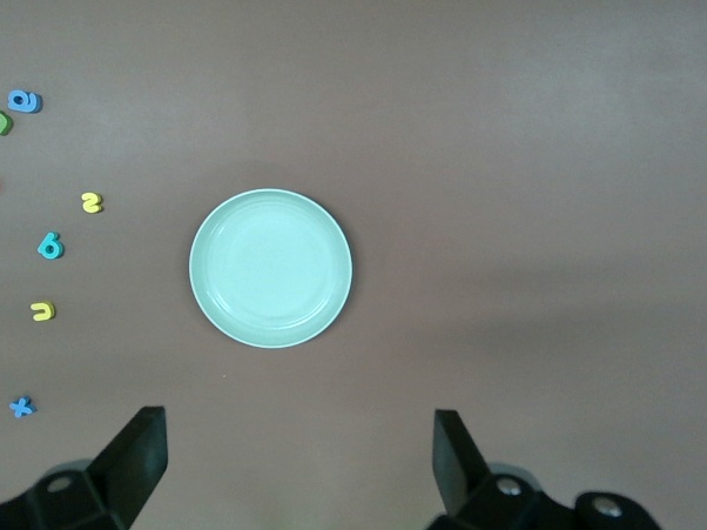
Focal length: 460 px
- For a straight-on approach to the blue plate located at (269, 253), what lateral and vertical repositioning does the gripper need first? Roughly is fine.
- Left 0.07 meters, up 0.01 meters
- How much does the wrist need to advance for the fingertips to be even with the blue plate located at (269, 253)? Roughly is fine.
- 0.41 meters
